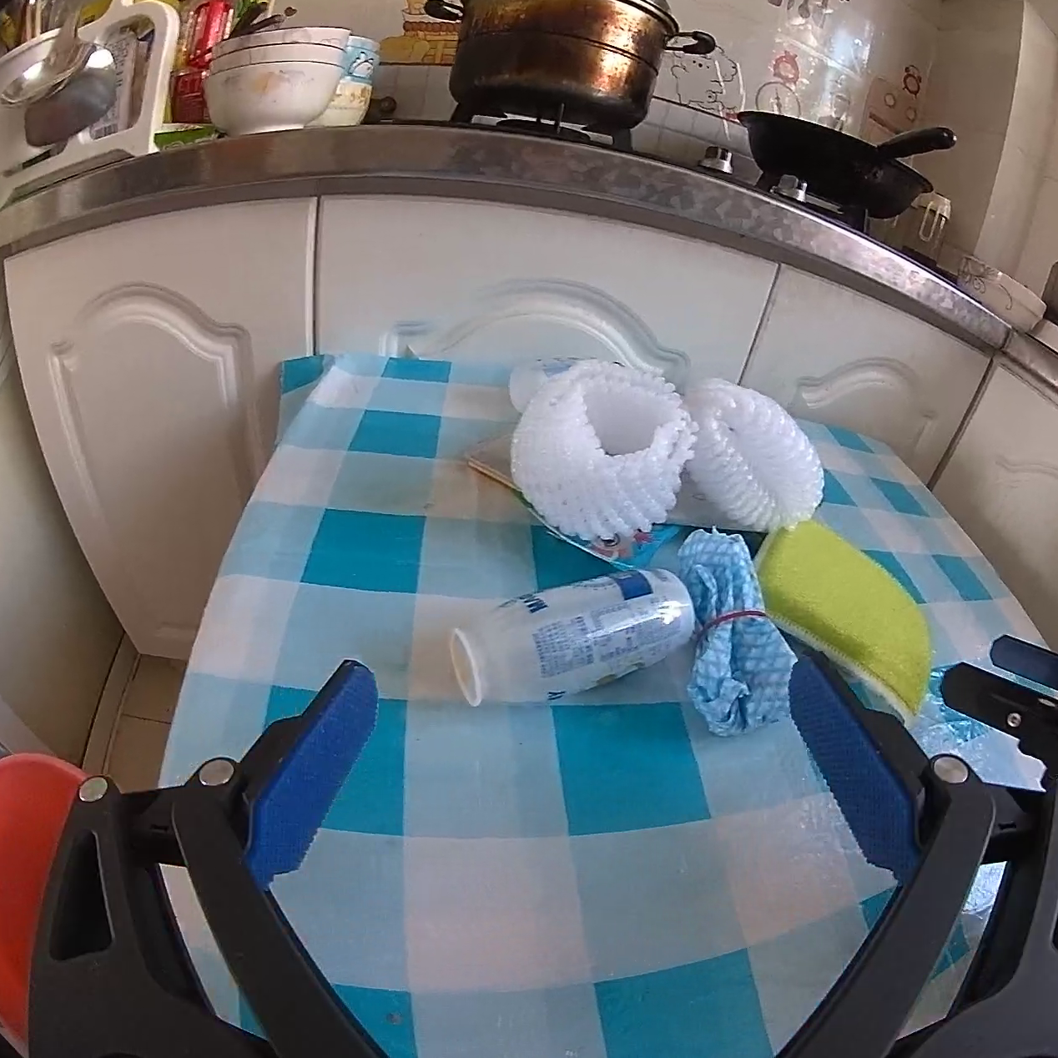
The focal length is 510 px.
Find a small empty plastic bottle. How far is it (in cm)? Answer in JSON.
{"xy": [577, 634], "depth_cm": 17.8}
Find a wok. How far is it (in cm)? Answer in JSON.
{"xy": [830, 162], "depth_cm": 49.9}
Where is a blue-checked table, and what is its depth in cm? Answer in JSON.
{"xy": [505, 874], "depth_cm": 13.7}
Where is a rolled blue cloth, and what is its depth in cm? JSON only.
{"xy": [728, 641], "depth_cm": 20.3}
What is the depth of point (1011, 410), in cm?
50.6
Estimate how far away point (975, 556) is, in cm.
38.7
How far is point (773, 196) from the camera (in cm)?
35.6
